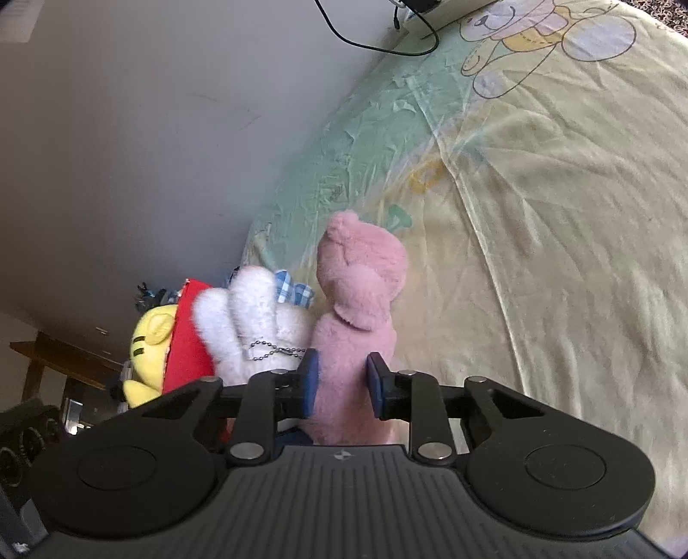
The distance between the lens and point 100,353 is 1951 mm.
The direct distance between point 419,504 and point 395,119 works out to 354 mm.
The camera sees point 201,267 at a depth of 945 mm.
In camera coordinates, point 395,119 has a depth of 321 mm.
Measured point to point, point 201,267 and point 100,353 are 1889 mm apart.
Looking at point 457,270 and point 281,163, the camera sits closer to point 457,270.
